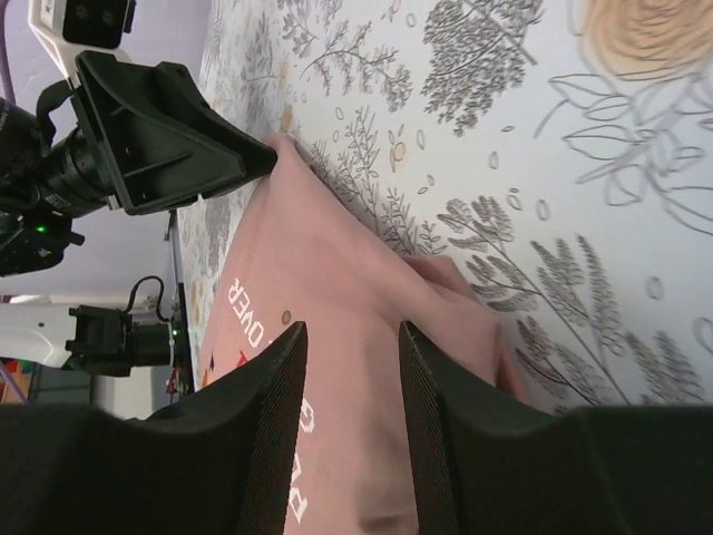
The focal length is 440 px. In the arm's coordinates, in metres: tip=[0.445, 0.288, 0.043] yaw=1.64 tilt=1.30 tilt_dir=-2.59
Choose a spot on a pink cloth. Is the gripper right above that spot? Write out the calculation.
Pink cloth: pixel (303, 261)
Where the gripper would land: (388, 329)
Gap right in the image ~ -0.064 m
Gap up in the image ~ 0.033 m
Image right, in the arm's axes = (cos(yaw), sin(yaw)) = (cos(1.64), sin(1.64)) = (-0.069, 0.998)
Image up, in the arm's axes = (-sin(yaw), cos(yaw)) = (-0.998, -0.069)
Move = gap right * image right + gap up * image up = -0.064 * (-0.069, 0.998) + 0.033 * (-0.998, -0.069) = (-0.029, -0.066) m
New position = tip + move = (0.445, 0.288) + (-0.029, -0.066) = (0.416, 0.222) m
Distance to move = sqrt((-0.029)**2 + (-0.066)**2) = 0.072 m
Lined up (within 0.02 m)? 0.072 >= 0.02, so no
